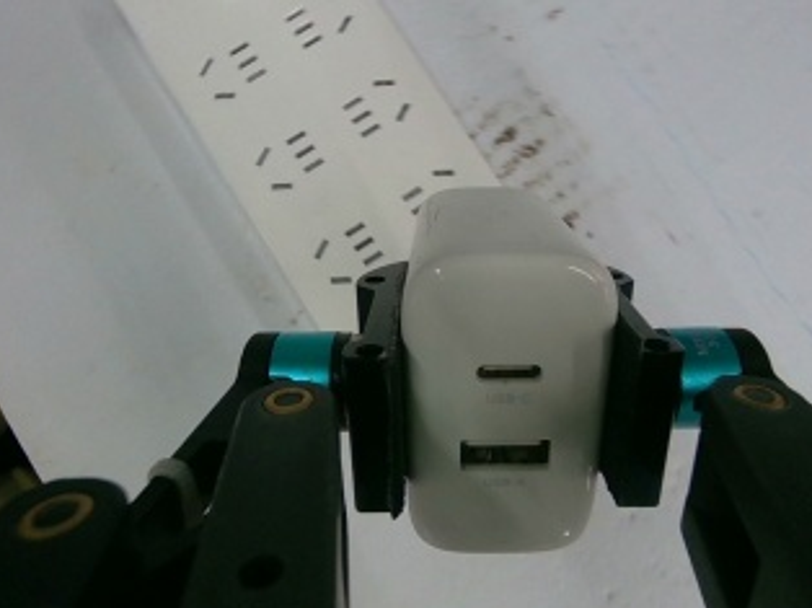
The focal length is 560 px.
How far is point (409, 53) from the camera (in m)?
0.21
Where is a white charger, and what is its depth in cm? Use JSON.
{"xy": [508, 316], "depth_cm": 8.4}
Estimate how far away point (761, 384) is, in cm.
7.6
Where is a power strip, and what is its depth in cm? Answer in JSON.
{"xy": [306, 97], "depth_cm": 21.2}
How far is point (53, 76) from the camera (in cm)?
24.0
